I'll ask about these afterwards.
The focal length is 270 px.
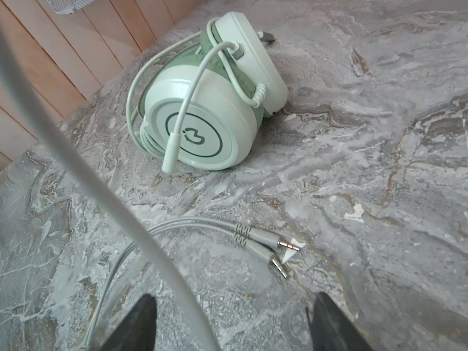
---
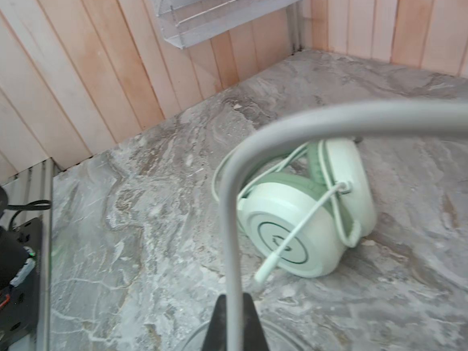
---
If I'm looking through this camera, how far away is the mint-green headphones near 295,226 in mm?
224 mm.

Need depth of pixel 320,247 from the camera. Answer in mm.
226 mm.

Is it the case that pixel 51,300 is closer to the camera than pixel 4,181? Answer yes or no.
Yes.

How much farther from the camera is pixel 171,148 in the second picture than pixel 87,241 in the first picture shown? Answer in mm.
246 mm.

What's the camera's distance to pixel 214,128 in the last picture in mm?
544 mm.

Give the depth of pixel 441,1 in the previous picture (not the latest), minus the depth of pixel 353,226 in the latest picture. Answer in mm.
43 mm.

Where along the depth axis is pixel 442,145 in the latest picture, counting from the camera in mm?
364 mm.

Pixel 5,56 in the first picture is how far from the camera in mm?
70 mm.

